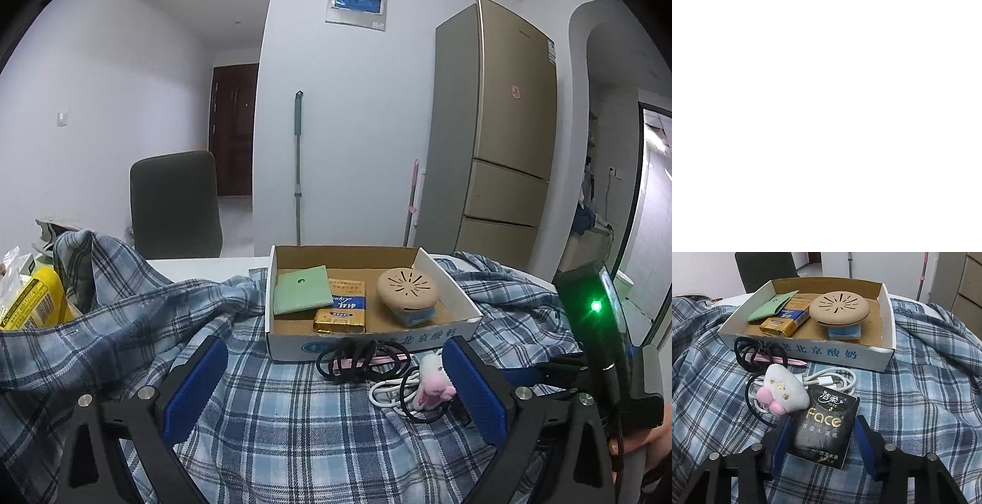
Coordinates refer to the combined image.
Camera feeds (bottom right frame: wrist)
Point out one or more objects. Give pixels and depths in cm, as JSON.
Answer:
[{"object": "round tan lid", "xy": [839, 308], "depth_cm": 18.2}, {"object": "plaid cloth", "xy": [932, 412], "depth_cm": 12.7}, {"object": "tissue pack", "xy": [825, 426], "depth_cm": 11.3}, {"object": "box", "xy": [812, 357], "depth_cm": 17.7}, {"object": "gold packet", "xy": [785, 324], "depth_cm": 19.8}]

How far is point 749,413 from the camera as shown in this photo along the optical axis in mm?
138

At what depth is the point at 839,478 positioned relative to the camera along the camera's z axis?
108 mm

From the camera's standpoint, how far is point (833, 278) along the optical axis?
246mm

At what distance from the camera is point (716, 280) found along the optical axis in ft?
3.724

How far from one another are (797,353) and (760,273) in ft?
3.109

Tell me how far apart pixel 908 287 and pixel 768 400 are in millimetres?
1364

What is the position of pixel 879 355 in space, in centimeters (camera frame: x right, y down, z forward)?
(5.4, -2.3, 14.7)

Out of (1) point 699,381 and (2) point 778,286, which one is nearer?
(1) point 699,381

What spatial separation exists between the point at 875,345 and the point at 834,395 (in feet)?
0.355

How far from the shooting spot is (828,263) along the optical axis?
3.309 ft

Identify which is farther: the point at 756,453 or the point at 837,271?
the point at 837,271

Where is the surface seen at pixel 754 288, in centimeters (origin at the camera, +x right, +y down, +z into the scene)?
(-50.2, -63.0, 82.9)

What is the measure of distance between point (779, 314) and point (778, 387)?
0.158 meters

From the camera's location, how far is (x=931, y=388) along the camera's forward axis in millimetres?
155

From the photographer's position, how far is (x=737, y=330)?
8.45 inches

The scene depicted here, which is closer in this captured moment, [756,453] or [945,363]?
[756,453]

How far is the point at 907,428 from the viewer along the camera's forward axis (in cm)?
13.1
